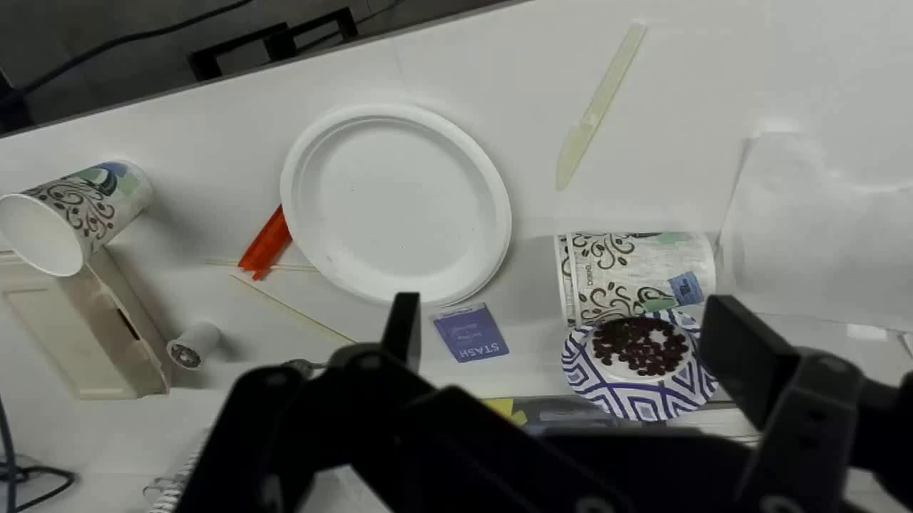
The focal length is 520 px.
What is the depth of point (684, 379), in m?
0.535
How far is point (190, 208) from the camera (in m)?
0.570
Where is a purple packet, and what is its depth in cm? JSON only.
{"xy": [471, 333], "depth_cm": 58.0}
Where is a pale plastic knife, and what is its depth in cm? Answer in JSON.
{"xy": [598, 111], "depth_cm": 42.9}
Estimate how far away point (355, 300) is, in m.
0.589
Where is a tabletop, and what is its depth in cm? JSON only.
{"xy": [528, 78], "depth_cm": 42.7}
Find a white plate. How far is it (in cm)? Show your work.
Position in the image: (400, 203)
Edge pixels: (286, 220), (507, 192)
Size in pixels = √((507 − 286)² + (220 − 192)²) = 223 px
Real size ≈ 22.1 cm
Depth = focal length × real size / size in pixels = 520 × 22.1 / 223 = 51.5 cm
